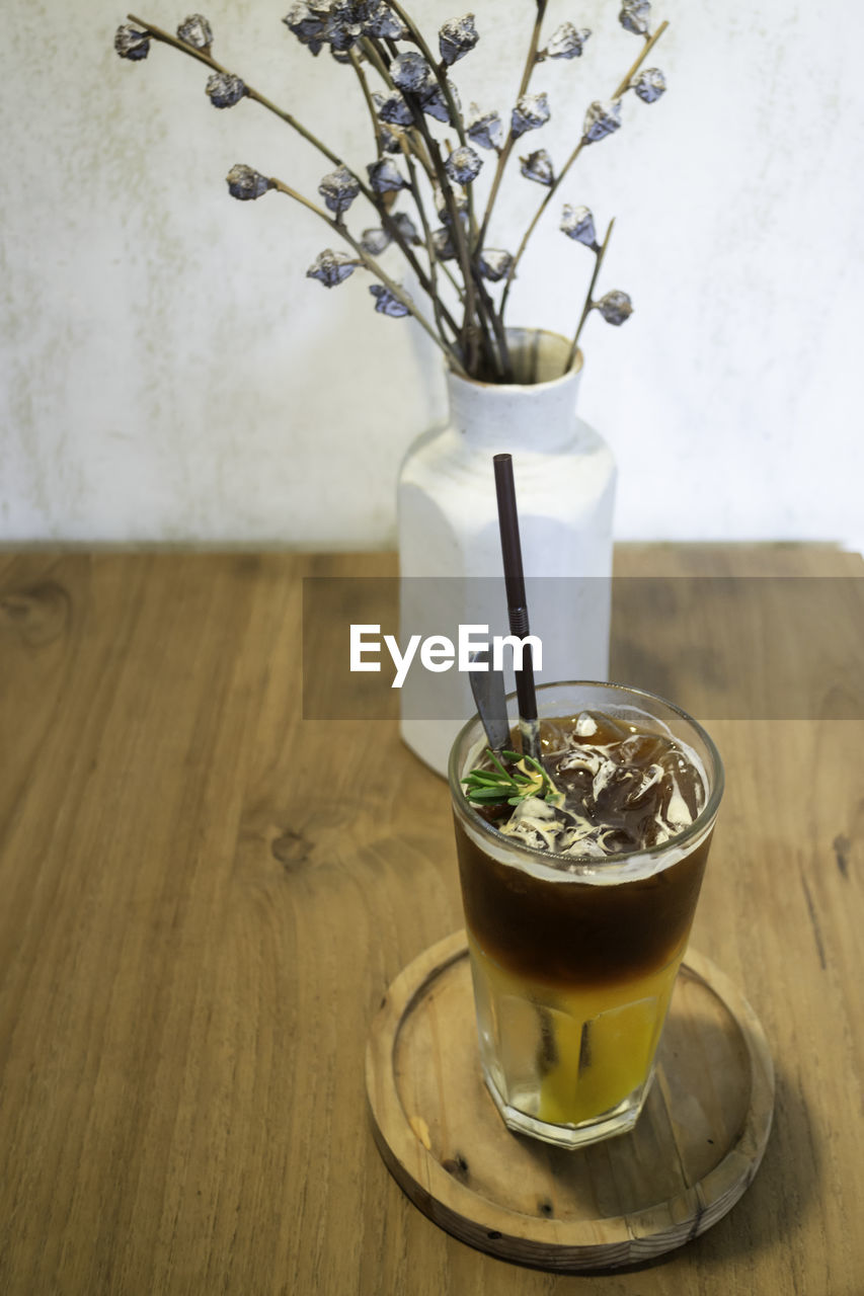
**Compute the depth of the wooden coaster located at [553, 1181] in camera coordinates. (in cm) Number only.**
61

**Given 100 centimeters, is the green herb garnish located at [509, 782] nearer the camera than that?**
yes

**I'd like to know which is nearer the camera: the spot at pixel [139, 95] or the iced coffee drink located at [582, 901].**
iced coffee drink located at [582, 901]

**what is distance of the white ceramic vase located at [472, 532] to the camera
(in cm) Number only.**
73

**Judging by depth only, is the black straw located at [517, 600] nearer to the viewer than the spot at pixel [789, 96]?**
yes

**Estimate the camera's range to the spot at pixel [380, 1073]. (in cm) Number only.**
64

